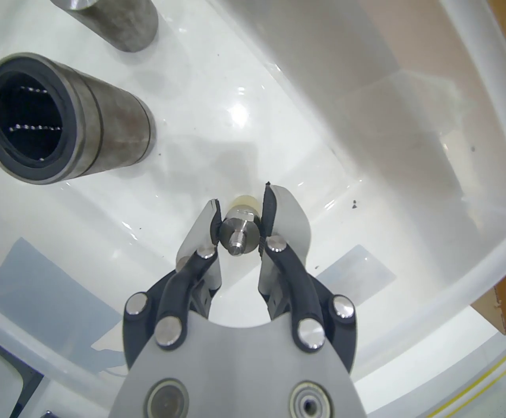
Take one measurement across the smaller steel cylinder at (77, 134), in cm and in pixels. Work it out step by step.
Physical span ≈ 4.6 cm
Opposite edges: (77, 71), (77, 176)
Span in the image = 176 - 71 = 105 px
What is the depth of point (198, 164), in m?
0.145
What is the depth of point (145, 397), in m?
0.043
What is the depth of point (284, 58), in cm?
11.8
